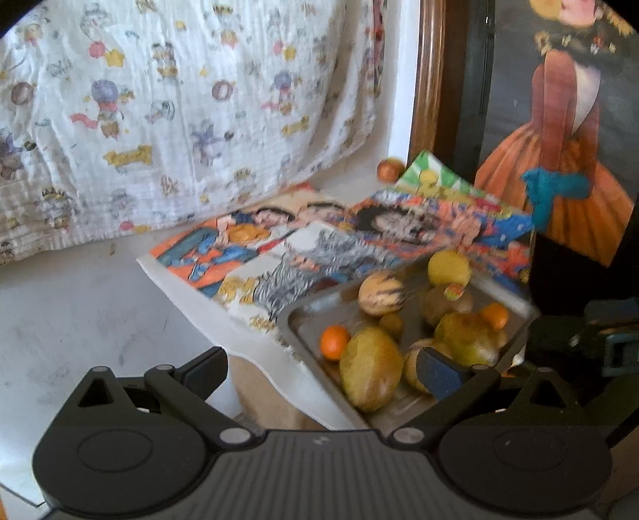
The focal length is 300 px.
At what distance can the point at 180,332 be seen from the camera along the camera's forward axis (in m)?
0.547

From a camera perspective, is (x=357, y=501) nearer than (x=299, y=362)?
Yes

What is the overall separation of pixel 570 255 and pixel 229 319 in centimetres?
105.1

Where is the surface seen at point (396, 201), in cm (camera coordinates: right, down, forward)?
(17.4, -17.8, 65.8)

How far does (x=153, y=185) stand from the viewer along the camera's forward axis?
372 mm

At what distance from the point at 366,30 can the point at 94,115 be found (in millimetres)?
615

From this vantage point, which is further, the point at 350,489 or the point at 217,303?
the point at 217,303

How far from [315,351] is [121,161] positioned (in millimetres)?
359

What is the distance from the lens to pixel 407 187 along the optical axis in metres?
0.760

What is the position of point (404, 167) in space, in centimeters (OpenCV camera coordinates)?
(25.2, -33.5, 83.2)

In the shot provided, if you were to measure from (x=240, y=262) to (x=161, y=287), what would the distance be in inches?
4.79

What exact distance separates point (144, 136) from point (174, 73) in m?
0.100

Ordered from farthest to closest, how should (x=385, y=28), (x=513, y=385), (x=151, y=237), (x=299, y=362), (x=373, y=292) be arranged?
(x=385, y=28) → (x=151, y=237) → (x=373, y=292) → (x=299, y=362) → (x=513, y=385)

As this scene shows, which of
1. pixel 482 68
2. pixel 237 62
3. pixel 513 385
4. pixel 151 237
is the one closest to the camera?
pixel 513 385

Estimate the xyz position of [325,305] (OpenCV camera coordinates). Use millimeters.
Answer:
(5, 31, 341)

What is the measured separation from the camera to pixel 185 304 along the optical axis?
0.343m

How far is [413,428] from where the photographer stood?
6.2 centimetres

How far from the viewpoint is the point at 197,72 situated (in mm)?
330

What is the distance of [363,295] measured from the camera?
32.5cm

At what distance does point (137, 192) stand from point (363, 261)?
0.353 metres

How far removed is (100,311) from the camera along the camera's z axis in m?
0.394

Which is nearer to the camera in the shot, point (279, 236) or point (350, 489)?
point (350, 489)

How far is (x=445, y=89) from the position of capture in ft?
2.320
